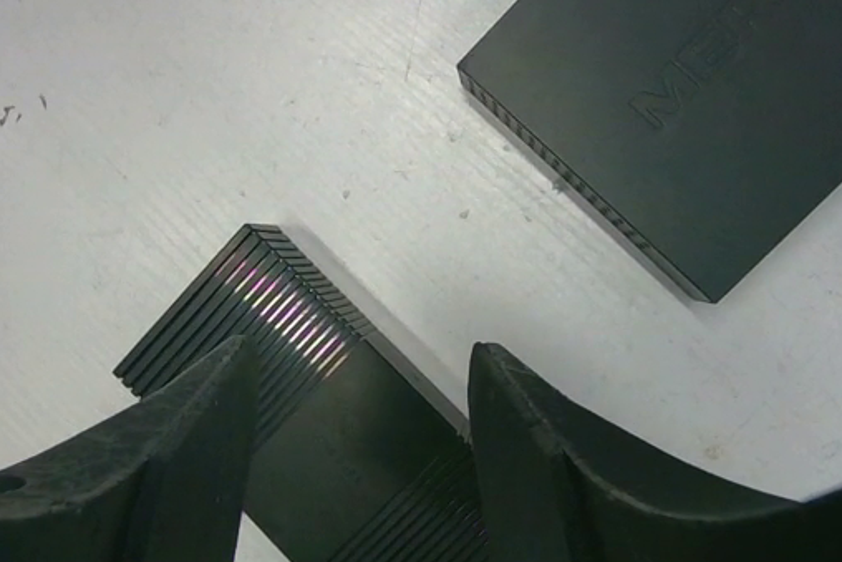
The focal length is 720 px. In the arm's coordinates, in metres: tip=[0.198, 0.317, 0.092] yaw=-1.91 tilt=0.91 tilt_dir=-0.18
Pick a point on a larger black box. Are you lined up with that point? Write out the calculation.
Larger black box: at (764, 4)
Spot straight below the gripper: (418, 328)
Offset right in the picture ≈ 0.097 m
Offset up in the picture ≈ 0.091 m
Picture right, in the arm's axes = (cos(yaw), sin(yaw)) = (cos(-1.91), sin(-1.91)) = (-0.333, -0.943)
Picture up, in the arm's axes = (-sin(yaw), cos(yaw)) = (0.943, -0.333)
Move = offset right * picture right + offset up * picture up = 0.097 * (-0.333, -0.943) + 0.091 * (0.943, -0.333) = (0.054, -0.122) m
Goal = tip + move = (0.198, 0.317) + (0.054, -0.122) = (0.252, 0.195) m
Length of the move = sqrt(0.054^2 + (-0.122)^2) = 0.133 m
Lined up (within 0.02 m)? 0.133 >= 0.02, so no
